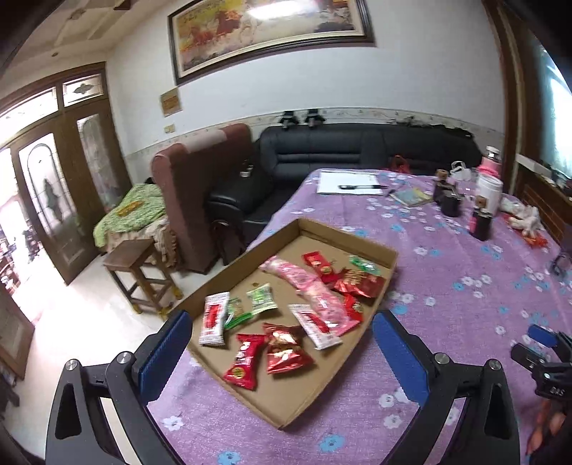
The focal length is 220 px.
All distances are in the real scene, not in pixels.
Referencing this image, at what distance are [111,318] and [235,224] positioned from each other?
1.26 m

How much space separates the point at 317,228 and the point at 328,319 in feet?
0.63

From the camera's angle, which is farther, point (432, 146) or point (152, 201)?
point (152, 201)

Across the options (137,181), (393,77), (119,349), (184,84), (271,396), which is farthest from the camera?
(137,181)

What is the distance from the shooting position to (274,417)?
0.585 ft

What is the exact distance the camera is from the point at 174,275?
5.170ft

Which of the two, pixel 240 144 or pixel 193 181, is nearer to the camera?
pixel 193 181

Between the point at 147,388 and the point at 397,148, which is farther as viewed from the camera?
the point at 397,148

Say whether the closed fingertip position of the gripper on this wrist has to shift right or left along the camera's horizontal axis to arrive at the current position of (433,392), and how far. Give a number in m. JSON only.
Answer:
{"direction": "right", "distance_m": 0.050}

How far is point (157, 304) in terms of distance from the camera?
3.814ft

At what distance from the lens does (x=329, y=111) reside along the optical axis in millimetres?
1499

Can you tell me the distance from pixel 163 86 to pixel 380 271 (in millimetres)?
2711

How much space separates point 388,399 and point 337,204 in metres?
0.46

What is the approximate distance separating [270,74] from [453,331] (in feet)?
6.57

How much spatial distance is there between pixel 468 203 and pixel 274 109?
1.67 metres

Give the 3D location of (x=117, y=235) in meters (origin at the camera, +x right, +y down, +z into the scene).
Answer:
(-1.528, -0.105, 1.609)

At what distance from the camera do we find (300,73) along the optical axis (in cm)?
136.4

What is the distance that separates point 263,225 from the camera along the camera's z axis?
4.232ft

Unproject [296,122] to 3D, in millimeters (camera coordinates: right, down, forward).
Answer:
(109, -1014, 1580)

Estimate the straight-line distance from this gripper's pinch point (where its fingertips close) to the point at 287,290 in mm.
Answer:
195

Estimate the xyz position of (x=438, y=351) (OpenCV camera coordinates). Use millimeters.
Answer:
(199, 134, 205)

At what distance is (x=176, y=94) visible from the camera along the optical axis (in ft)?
5.64

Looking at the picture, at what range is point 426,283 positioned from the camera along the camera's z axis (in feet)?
0.98

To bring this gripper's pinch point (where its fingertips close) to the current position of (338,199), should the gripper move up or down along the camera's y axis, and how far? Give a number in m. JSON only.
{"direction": "up", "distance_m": 0.162}

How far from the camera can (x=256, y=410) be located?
15.8 centimetres

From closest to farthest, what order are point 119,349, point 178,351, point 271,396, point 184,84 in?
point 178,351
point 271,396
point 119,349
point 184,84

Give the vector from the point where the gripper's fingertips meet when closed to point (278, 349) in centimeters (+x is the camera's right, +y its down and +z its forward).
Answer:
(-0.5, 8.1, 9.9)
